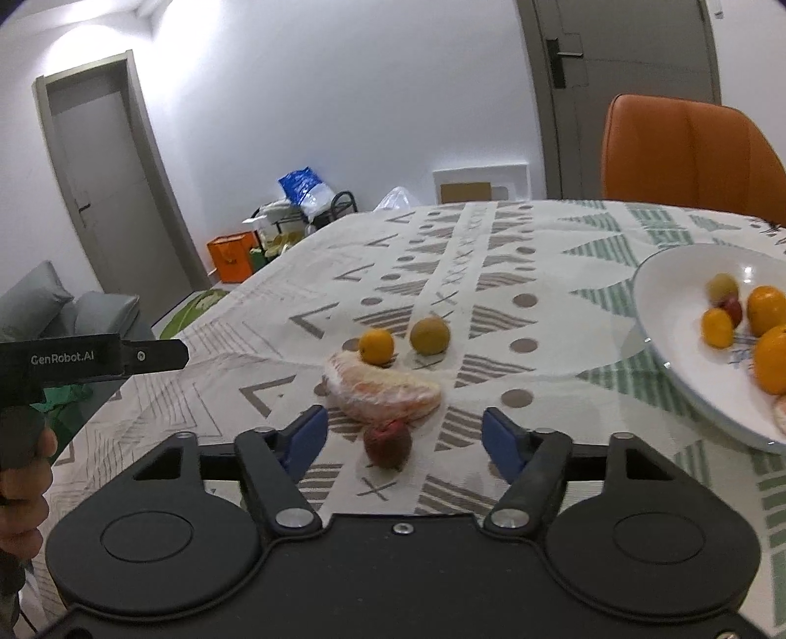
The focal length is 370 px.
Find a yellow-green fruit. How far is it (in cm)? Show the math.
Position in the image: (430, 335)
Endpoints: (409, 341), (450, 331)
Apparent span = √((450 - 409)² + (341 - 331)²) = 42 px
Physical span ≈ 2.8 cm
Depth = focal length · physical span / apparent span = 370 · 2.8 / 42 = 24.7 cm
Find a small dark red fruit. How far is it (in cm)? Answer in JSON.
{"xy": [387, 445], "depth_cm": 17.2}
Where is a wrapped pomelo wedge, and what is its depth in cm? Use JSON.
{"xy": [383, 391], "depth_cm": 19.9}
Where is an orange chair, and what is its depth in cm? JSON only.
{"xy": [688, 153], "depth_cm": 50.0}
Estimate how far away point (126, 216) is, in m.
1.922
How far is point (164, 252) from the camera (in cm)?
226.4
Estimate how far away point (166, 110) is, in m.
1.905
